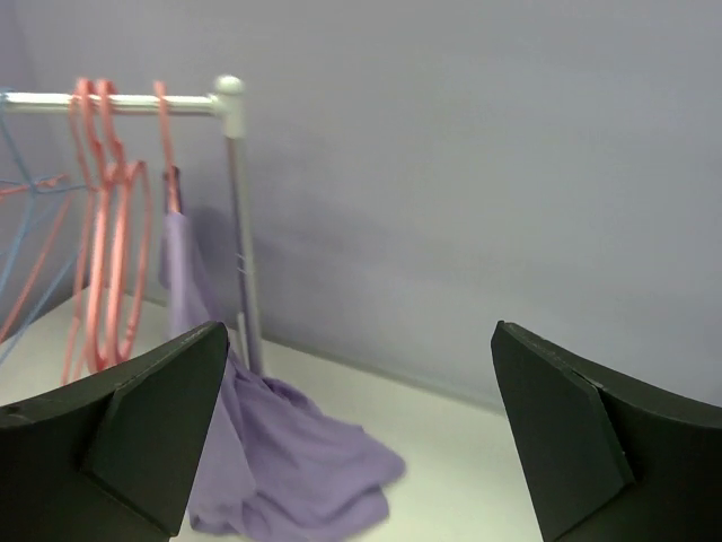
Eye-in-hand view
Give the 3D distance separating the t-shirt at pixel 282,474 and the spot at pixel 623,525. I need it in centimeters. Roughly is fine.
62 cm
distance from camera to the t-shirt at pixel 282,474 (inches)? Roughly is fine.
25 in
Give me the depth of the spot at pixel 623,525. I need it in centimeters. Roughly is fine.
8 cm
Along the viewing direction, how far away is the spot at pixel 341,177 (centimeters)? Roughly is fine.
68 cm
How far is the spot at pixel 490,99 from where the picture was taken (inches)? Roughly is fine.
22 in
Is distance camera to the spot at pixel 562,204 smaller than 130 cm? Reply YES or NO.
YES
